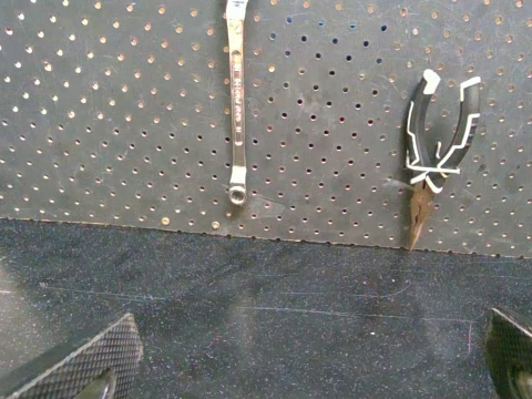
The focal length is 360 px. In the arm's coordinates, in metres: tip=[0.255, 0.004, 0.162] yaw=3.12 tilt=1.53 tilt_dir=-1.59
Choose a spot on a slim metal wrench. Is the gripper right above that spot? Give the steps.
Slim metal wrench: at (238, 101)
Spot straight below the gripper: below the picture
Gap right in the picture ≈ -0.072 m
Gap up in the picture ≈ 0.240 m
Picture right, in the arm's axes = (cos(yaw), sin(yaw)) = (cos(3.12), sin(3.12)) = (-1.000, 0.022)
Picture up, in the arm's axes = (-sin(yaw), cos(yaw)) = (-0.022, -1.000)
Move = gap right × picture right + gap up × picture up = -0.072 × (-1.000, 0.022) + 0.240 × (-0.022, -1.000) = (0.067, -0.242) m
New position = tip + move = (0.255, 0.004) + (0.067, -0.242) = (0.322, -0.238) m
Distance to move = √(0.067² + (-0.242)²) = 0.251 m
Lined up (within 0.02 m)? 0.251 ≥ 0.02, so no
